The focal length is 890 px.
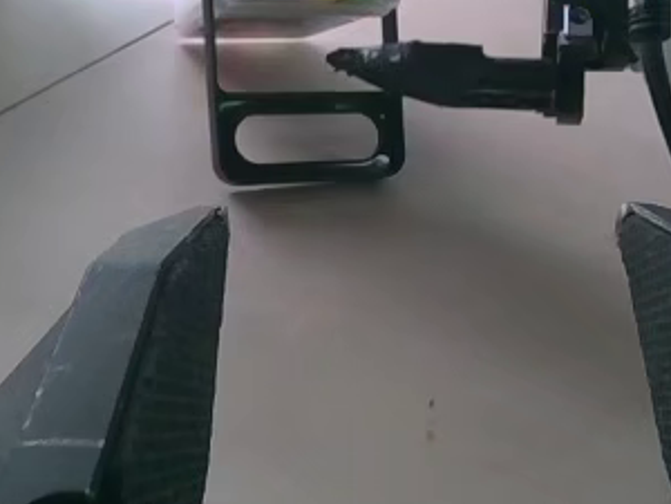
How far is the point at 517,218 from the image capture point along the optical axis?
0.353m

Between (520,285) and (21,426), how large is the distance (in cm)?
27.0

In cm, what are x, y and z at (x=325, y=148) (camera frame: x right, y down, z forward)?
(-0.4, -4.3, 36.4)

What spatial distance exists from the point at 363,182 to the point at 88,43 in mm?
157

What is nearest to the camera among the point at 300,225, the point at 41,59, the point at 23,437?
the point at 23,437

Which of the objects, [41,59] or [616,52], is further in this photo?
[41,59]

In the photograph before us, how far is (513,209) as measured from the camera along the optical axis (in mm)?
356

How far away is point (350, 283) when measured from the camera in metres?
0.309

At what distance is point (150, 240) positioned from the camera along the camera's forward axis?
0.273ft

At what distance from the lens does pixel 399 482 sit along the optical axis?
24.5cm

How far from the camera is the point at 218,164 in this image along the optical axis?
333mm

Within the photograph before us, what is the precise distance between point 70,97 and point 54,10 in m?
0.086

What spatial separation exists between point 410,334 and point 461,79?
0.289 feet

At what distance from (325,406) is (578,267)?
0.405ft

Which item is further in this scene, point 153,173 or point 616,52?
point 153,173

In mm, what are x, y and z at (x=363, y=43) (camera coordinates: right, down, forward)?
(14, -106, 445)

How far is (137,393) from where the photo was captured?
6.8cm

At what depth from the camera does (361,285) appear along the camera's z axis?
0.308 metres

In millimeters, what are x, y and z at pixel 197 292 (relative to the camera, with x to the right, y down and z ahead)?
(-13, 4, 85)

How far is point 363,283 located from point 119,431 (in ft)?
0.810

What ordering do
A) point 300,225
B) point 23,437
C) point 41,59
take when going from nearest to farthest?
1. point 23,437
2. point 300,225
3. point 41,59

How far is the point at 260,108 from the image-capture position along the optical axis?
33.9 centimetres
